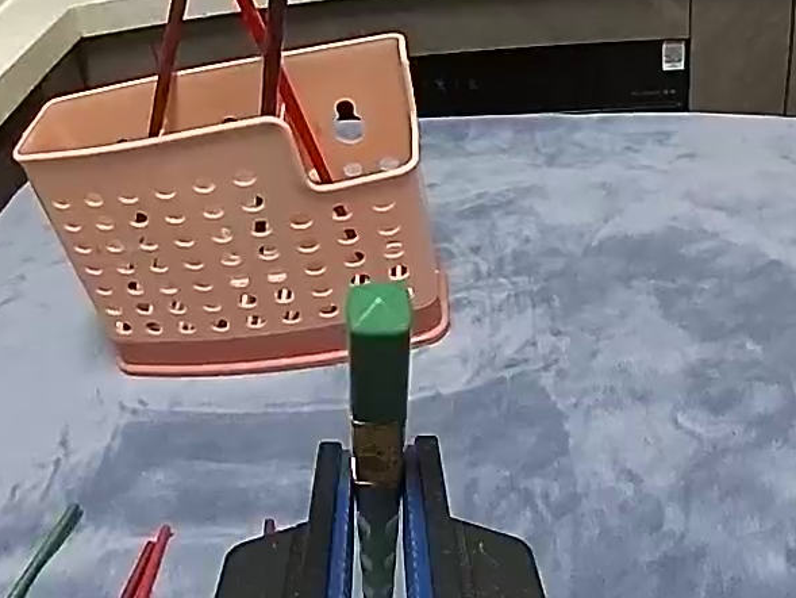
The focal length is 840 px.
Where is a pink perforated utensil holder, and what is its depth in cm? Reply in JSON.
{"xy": [207, 248], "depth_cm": 39.1}
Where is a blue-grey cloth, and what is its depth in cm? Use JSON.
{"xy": [769, 418], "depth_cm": 34.2}
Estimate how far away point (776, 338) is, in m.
0.377
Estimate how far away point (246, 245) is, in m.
0.390
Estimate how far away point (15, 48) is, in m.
0.798
